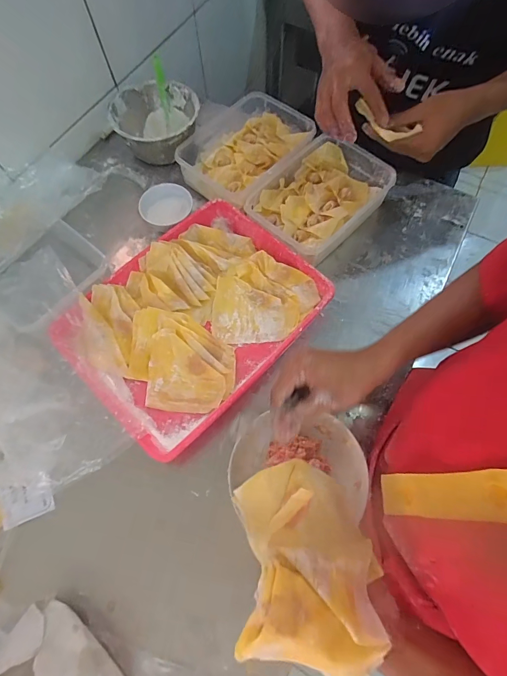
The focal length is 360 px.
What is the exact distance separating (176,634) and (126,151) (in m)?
0.82

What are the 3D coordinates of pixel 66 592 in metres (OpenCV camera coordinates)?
(-0.234, 0.318, 0.463)

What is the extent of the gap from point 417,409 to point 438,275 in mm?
365

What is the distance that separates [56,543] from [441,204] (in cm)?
82.5

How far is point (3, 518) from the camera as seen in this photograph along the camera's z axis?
483 mm

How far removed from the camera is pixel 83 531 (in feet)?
1.60

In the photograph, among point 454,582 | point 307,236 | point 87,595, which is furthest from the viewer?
point 307,236

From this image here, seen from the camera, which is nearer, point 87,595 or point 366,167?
point 87,595

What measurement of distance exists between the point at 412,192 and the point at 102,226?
0.59m

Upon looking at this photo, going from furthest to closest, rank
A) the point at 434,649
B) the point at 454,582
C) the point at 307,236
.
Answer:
the point at 307,236 > the point at 434,649 > the point at 454,582

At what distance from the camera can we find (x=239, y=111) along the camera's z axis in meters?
0.77

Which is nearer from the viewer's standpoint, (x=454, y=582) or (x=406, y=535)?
(x=454, y=582)

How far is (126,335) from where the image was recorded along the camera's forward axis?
0.57 m

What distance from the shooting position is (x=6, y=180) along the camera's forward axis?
0.63 meters

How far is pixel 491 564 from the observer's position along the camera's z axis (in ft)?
0.85

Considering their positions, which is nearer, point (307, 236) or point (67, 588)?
point (67, 588)

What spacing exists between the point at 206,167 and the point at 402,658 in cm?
73.2

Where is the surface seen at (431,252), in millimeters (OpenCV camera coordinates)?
(316, -153, 641)

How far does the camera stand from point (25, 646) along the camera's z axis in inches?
16.27

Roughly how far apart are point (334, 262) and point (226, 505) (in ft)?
1.39

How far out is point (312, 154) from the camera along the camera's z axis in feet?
2.20

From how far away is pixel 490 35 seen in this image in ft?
1.71

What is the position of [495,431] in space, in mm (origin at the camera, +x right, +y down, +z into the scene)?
(179, 68, 270)
